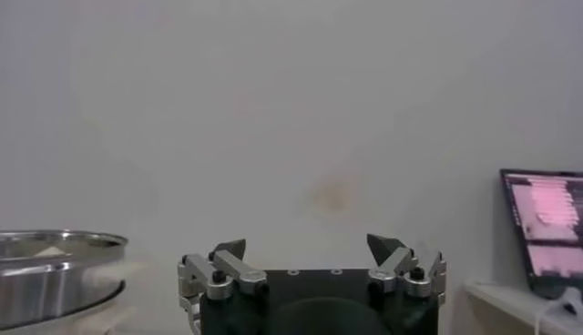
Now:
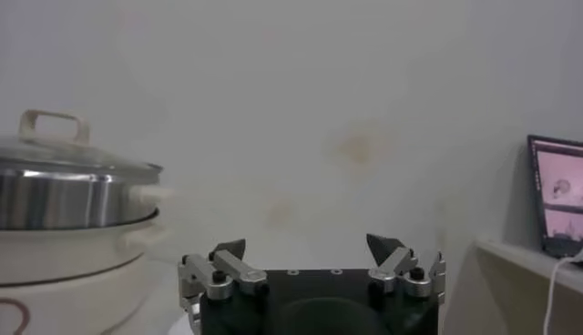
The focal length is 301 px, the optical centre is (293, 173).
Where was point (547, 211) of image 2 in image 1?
[531, 247]
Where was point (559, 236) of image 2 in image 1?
[547, 273]
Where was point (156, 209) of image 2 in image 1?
[121, 285]
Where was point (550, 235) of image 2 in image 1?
[537, 273]
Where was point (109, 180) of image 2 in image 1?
[66, 267]
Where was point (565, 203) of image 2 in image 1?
[548, 237]
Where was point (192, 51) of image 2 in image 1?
[166, 119]
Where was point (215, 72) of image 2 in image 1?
[189, 137]
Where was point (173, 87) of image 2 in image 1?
[150, 155]
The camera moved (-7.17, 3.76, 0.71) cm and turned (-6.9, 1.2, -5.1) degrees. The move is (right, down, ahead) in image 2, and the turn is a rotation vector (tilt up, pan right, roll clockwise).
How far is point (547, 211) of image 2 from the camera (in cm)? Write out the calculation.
Match in image 1: (531, 247)
Lens distortion: small
Corrected for the turn = (531, 247) rotated by (6.9, -1.2, 5.1) degrees = (509, 228)
Parallax in x = 509 - 547 = -38 px
Pixels from centre = 509 - 293 = 216 px
Depth = (focal length * move right - pixels from centre * move ahead) / parallax = (301 * (-7.17) - 216 * 0.71) / (-38) = (-2158.17 - 153.36) / (-38) = -2311.53 / (-38) = 60.8 cm
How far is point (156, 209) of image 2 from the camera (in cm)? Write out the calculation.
Match in image 1: (121, 285)
Lens distortion: small
Corrected for the turn = (121, 285) rotated by (6.9, -1.2, 5.1) degrees = (111, 231)
Parallax in x = 111 - 156 = -45 px
Pixels from centre = 111 - 293 = -182 px
Depth = (focal length * move right - pixels from centre * move ahead) / parallax = (301 * (-7.17) - (-182) * 0.71) / (-45) = (-2158.17 - (-129.22)) / (-45) = -2028.95 / (-45) = 45.1 cm
